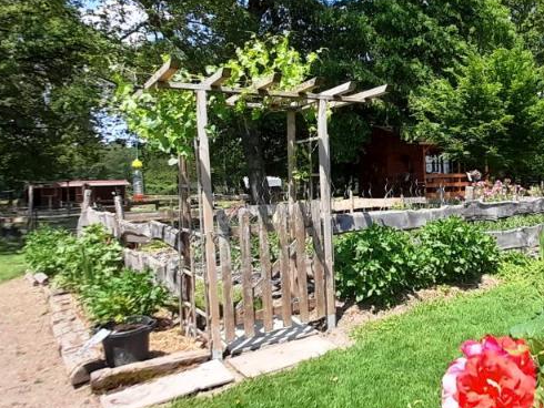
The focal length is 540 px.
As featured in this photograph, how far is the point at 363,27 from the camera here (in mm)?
14907

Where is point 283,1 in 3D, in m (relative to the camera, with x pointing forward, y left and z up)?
(15.50, -0.53, 5.71)

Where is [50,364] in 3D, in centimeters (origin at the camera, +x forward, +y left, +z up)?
(560, 184, -143)

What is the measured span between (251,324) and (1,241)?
49.1 feet

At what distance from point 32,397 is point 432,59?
48.8 ft

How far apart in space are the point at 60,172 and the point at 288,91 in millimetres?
20916

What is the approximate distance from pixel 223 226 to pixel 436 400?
2.25m

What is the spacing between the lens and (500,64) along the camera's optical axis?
570 inches

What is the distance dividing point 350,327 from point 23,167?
19880mm

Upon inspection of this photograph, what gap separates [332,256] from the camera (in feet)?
17.3

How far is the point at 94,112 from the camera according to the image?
1798 cm

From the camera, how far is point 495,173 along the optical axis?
15.3m

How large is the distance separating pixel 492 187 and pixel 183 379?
771 cm

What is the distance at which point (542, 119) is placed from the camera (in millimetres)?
14655

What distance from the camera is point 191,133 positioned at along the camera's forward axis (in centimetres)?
570

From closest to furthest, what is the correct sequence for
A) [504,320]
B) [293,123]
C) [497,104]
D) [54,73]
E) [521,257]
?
1. [504,320]
2. [293,123]
3. [521,257]
4. [497,104]
5. [54,73]

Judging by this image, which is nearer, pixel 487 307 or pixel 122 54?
pixel 487 307

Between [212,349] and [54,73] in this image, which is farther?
[54,73]

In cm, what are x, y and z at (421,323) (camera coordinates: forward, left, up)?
(519, -152, -119)

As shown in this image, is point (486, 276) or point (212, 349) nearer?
point (212, 349)

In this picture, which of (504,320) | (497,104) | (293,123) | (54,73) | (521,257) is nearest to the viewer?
(504,320)

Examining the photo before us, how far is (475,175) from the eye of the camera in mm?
12780

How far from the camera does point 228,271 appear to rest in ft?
15.5
